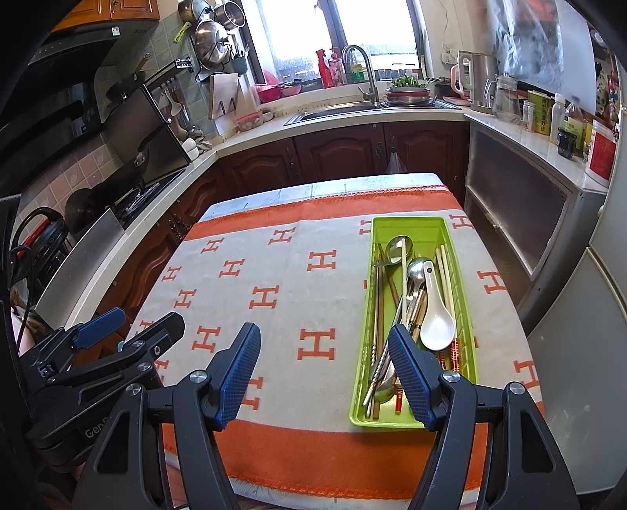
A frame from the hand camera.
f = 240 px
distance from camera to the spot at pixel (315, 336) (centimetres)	30
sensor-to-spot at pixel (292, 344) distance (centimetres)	29
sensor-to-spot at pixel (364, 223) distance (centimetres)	44
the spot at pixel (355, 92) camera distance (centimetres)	110
